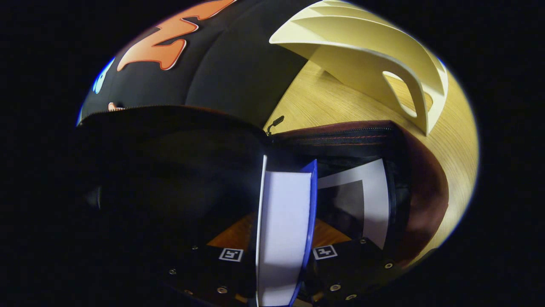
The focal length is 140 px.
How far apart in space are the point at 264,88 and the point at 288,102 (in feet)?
0.31

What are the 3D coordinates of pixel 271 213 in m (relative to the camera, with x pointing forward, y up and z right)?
(0.079, -0.039, -0.001)

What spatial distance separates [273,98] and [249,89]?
0.11 metres

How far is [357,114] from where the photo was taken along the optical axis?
0.20 m

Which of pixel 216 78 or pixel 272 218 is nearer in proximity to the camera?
pixel 272 218

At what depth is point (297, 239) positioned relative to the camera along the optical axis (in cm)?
7.1

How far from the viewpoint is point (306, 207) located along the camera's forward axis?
8.1 cm

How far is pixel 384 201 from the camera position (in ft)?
0.33

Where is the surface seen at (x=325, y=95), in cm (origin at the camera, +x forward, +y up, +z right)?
(28.2, 16.5, 12.2)

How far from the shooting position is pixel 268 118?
1.694ft

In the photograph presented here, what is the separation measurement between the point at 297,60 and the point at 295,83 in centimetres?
10.2

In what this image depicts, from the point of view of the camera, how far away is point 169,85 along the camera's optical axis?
252 millimetres

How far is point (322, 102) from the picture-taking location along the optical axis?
287 millimetres

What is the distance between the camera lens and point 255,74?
0.34 m

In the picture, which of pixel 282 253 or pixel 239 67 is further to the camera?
pixel 239 67

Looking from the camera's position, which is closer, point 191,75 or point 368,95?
point 368,95

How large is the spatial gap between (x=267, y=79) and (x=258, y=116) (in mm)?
156

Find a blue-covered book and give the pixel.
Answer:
[284,200]
